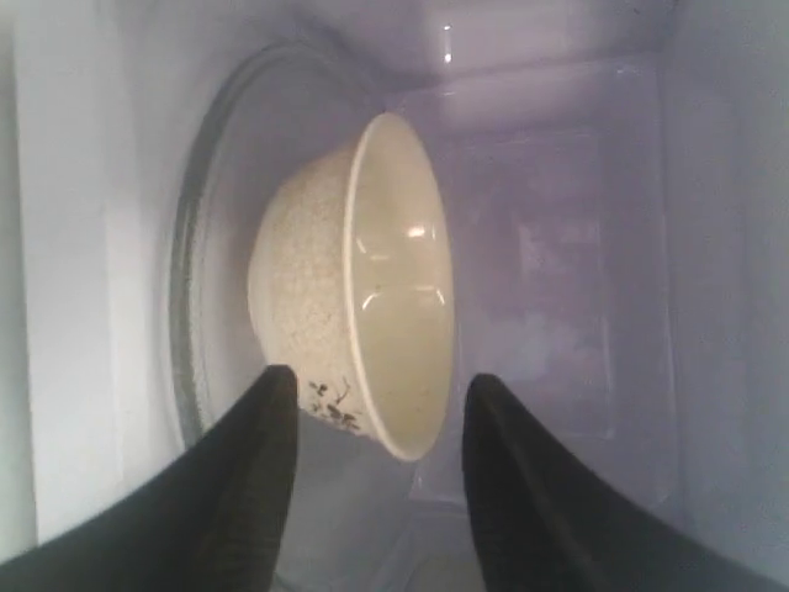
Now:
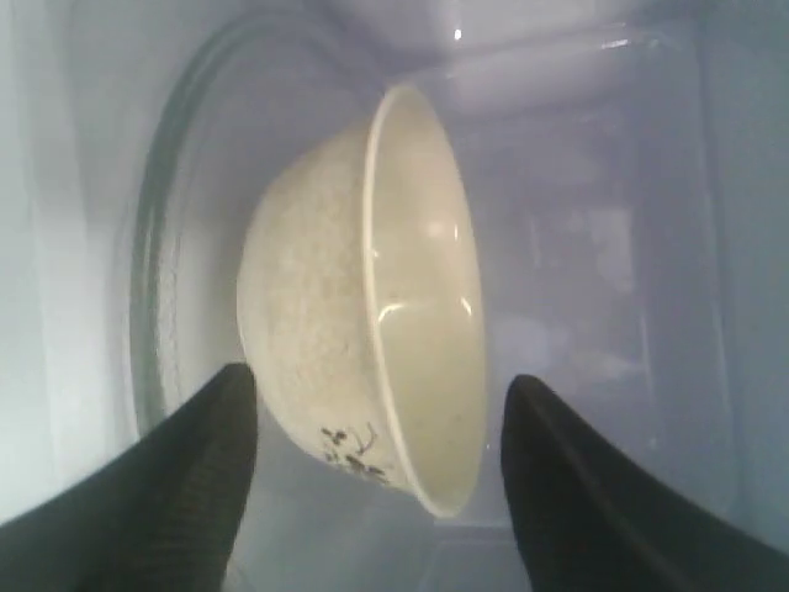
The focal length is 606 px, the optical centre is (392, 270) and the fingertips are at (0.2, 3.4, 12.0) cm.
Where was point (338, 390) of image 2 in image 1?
[323, 351]
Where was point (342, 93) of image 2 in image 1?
[345, 110]
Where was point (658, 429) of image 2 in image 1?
[615, 421]
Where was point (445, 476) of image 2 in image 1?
[410, 433]
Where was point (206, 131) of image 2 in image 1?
[232, 142]
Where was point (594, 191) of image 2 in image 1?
[572, 201]
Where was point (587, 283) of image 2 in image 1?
[561, 282]
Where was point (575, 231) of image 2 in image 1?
[554, 235]
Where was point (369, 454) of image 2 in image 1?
[344, 403]
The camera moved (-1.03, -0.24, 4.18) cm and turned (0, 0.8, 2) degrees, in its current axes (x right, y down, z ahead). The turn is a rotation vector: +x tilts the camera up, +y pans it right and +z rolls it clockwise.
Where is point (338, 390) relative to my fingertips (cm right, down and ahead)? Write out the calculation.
In image 1: (323, 351)
Lens distortion: small
Corrected for the turn = (323, 351) rotated by (0, -0.8, -2) degrees = (317, 354)
Parallax in y = 354 − 390 = -36 px
Pixels from centre = 354 − 270 = 84 px
Depth = (focal length × move down − pixels from centre × move ahead) / parallax = (606 × (-0.24) − 84 × 4.18) / (-36) = (-145.44 − 351.12) / (-36) = -496.56 / (-36) = 13.8 cm
Right of the camera = (x − centre x) × depth / focal length = (338 − 392) × 13.8 / 606 = -1.2 cm
Down from the camera = (y − centre y) × depth / focal length = (390 − 270) × 13.8 / 606 = 2.7 cm
From the fingertips = (right, down, depth) − fingertips = (-1.2, 2.7, 13.8) − (0.2, 3.4, 12.0) = (-1.4, -0.7, 1.8) cm
Between the fingers? no
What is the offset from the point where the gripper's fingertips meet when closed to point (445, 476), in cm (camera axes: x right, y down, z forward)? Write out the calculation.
In image 1: (410, 433)
Lens distortion: small
Corrected for the turn = (410, 433) rotated by (0, -0.8, -2) degrees = (407, 432)
Parallax in y = 432 − 476 = -44 px
Pixels from centre = 432 − 270 = 162 px
Depth = (focal length × move down − pixels from centre × move ahead) / parallax = (606 × (-0.24) − 162 × 4.18) / (-44) = (-145.44 − 677.16) / (-44) = -822.6 / (-44) = 18.7 cm
Right of the camera = (x − centre x) × depth / focal length = (445 − 392) × 18.7 / 606 = 1.6 cm
Down from the camera = (y − centre y) × depth / focal length = (476 − 270) × 18.7 / 606 = 6.4 cm
From the fingertips = (right, down, depth) − fingertips = (1.6, 6.4, 18.7) − (0.2, 3.4, 12.0) = (1.4, 3.0, 6.7) cm
Between the fingers? no
